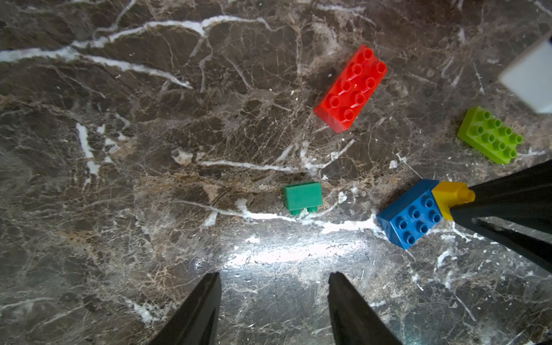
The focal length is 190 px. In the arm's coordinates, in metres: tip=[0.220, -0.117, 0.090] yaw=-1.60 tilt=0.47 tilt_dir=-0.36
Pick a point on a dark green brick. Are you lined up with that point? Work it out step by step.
Dark green brick: pixel (301, 195)
Where the gripper would land: (259, 229)
Gap right in the image ≈ 0.035 m
Gap up in the image ≈ 0.031 m
Image right, in the arm's axes = (cos(yaw), sin(yaw)) = (cos(-1.60), sin(-1.60)) = (-0.029, -1.000)
Image up, in the arm's axes = (-sin(yaw), cos(yaw)) = (1.000, -0.029)
Move = gap right × image right + gap up × image up = 0.035 × (-0.029, -1.000) + 0.031 × (1.000, -0.029) = (0.030, -0.036) m
New position = tip + move = (0.220, -0.117) + (0.030, -0.036) = (0.250, -0.153) m
Length of the move = √(0.030² + (-0.036)²) = 0.047 m
Lined up (within 0.02 m)? 0.047 ≥ 0.02, so no
